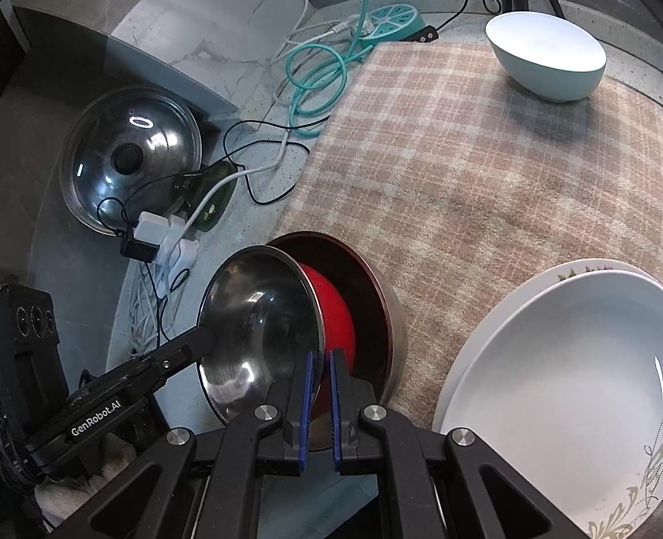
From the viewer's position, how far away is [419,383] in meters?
0.188

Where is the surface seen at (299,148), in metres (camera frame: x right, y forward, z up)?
(-0.042, 0.368, 0.168)

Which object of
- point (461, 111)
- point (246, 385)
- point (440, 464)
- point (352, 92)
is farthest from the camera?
point (352, 92)

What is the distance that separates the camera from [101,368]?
1.927 ft

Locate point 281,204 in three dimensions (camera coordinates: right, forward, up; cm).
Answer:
(-6.4, 35.9, 8.5)

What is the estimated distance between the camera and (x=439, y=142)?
219mm

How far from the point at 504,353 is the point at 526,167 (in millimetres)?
144

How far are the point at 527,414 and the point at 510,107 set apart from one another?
239 millimetres

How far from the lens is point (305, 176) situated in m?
0.298

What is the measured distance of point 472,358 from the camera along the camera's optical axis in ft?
0.481

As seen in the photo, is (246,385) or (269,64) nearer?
(246,385)

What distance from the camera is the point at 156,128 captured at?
1.456 feet

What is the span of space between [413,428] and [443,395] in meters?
0.097

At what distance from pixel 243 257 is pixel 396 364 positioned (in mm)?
107

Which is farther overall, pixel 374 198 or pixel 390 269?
pixel 374 198

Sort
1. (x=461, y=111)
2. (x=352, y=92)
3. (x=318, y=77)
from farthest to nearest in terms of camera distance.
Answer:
(x=318, y=77) > (x=352, y=92) > (x=461, y=111)

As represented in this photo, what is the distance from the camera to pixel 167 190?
0.483 metres

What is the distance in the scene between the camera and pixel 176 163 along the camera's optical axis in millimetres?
481

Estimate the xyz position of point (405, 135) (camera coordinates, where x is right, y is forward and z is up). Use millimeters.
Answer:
(70, 241, 126)

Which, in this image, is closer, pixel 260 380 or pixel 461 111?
pixel 260 380

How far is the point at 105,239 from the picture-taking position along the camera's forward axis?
51.4cm

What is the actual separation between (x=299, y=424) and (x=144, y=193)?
21.78 inches
